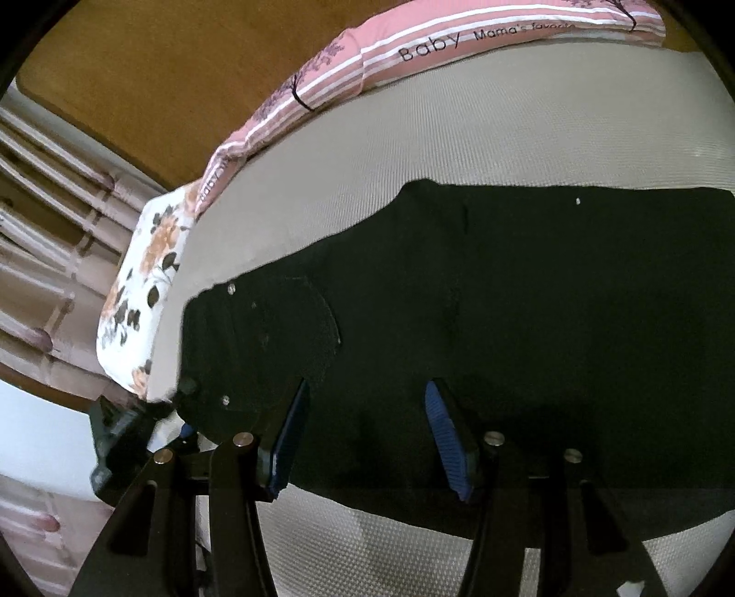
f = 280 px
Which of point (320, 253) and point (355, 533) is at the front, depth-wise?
point (355, 533)
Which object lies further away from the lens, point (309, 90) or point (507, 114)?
point (309, 90)
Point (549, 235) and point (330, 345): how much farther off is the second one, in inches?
2.5
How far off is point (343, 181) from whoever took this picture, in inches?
12.0
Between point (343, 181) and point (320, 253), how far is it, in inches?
4.4
